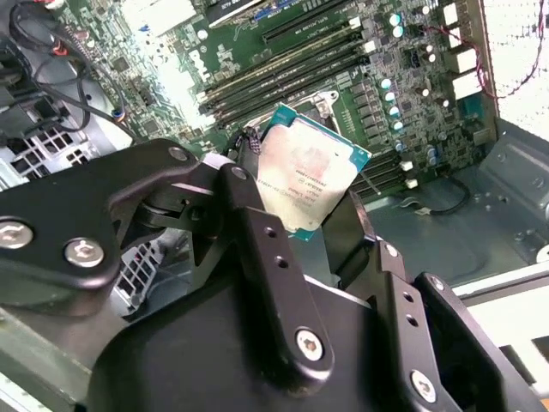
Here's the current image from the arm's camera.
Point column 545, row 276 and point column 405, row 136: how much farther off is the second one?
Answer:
By about 113mm.
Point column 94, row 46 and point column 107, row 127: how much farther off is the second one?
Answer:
By about 50mm.
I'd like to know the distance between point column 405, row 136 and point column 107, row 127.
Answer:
It's about 295mm.
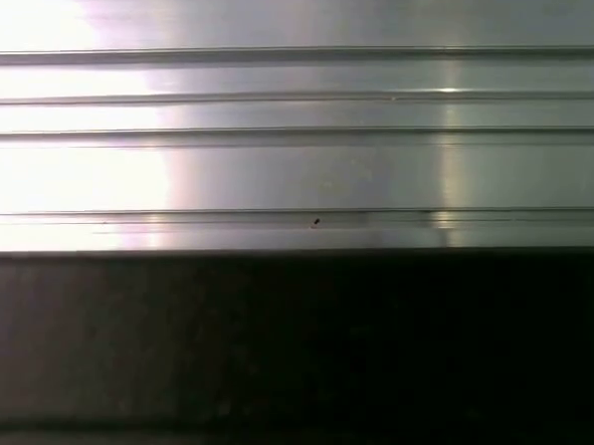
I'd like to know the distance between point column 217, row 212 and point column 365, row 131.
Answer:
It's about 84mm.
